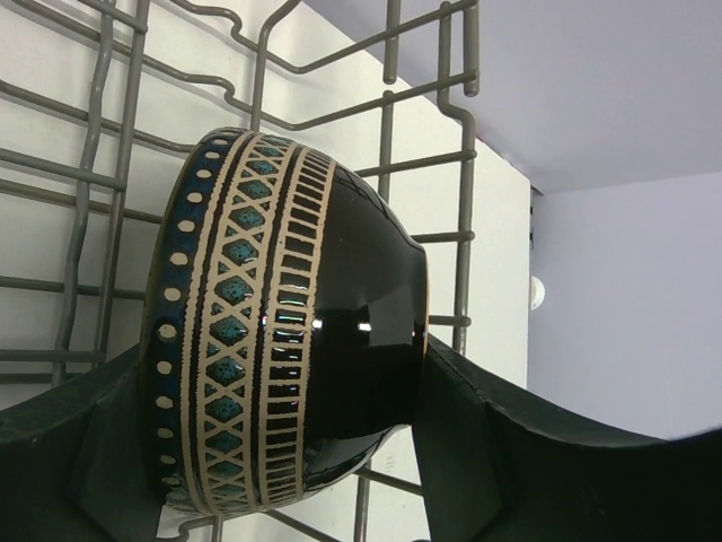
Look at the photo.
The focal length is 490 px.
**If this photo were placed immediately to the left of another photo, would the tines @ (79, 173) be closer to the join than to this photo's outer edge?
a. no
b. yes**
a.

**A person stands in front of the camera, facing it. Which of their hands, left or right, is farther from the tines @ (79, 173)?
a. right
b. left**
b.

